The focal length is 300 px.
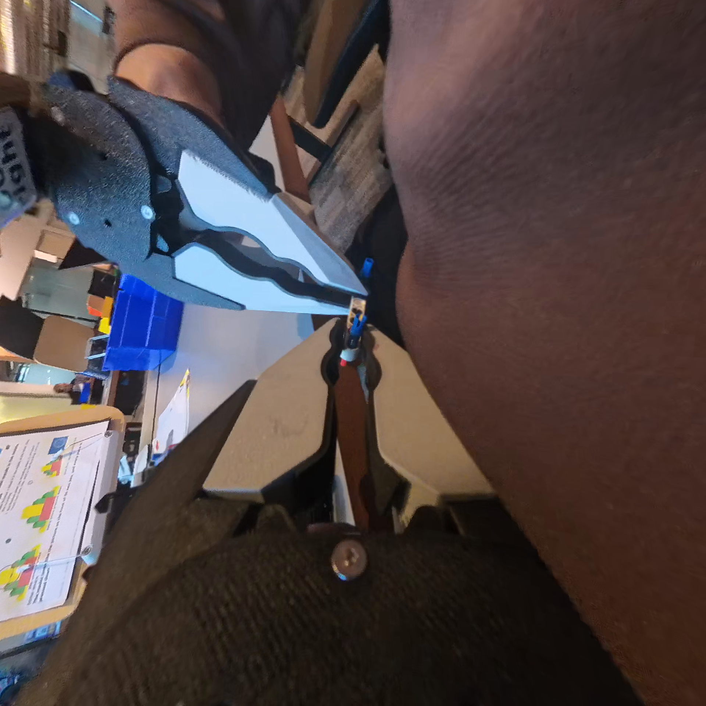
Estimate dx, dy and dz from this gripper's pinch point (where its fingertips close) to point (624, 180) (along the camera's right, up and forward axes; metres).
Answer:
(0.042, 0.011, -0.107)

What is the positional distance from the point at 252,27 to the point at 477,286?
0.738 feet

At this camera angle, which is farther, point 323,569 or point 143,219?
point 143,219

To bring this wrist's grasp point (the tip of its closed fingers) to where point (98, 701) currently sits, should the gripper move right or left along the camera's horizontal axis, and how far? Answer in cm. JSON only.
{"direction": "left", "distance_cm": 3.1}

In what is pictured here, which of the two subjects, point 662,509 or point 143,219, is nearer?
point 662,509

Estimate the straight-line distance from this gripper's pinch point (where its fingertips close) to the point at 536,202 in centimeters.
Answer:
10.6

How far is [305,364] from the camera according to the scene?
0.103 meters

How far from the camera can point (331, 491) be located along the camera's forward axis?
0.164 metres

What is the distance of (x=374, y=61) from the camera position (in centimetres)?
141.0

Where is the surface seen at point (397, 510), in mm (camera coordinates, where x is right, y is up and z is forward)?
(11, -39, 74)

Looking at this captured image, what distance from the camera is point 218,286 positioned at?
0.162 m

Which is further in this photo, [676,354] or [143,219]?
[143,219]

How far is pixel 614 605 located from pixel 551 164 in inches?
2.65

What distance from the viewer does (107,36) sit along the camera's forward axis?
4.427m

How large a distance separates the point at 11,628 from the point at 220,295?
0.620 meters

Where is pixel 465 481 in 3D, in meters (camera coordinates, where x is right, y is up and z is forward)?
(0.025, -0.029, 0.066)

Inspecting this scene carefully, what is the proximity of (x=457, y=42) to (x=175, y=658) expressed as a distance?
0.109m

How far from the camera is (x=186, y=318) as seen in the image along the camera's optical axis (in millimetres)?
548

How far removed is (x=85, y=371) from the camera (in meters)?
1.725

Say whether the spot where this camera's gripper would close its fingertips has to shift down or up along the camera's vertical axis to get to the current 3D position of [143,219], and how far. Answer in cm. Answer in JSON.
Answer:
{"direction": "up", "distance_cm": 4.9}

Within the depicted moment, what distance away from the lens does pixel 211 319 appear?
41.4 cm

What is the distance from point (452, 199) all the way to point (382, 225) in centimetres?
15.1

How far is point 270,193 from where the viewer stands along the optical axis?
131mm

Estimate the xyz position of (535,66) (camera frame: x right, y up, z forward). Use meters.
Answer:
(0.027, 0.043, 0.044)
